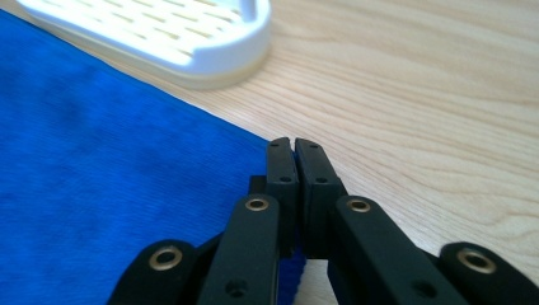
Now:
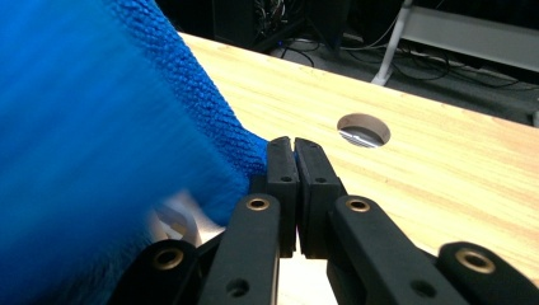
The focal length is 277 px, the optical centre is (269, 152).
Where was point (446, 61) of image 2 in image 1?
out of view
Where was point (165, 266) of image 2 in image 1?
on the gripper
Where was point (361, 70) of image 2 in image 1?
out of view
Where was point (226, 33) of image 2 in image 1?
out of view
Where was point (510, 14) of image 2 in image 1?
out of view
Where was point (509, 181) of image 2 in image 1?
out of view
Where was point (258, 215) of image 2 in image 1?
on the gripper
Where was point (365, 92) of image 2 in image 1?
out of view
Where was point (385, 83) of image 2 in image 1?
out of view
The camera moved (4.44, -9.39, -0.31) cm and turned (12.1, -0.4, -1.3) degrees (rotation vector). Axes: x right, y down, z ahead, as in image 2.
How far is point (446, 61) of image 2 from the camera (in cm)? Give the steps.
Match in image 1: out of view, so can't triangulate
Depth: about 162.2 cm
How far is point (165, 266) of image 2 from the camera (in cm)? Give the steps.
Match in image 1: it moves with the camera, so can't triangulate
Depth: about 5.7 cm
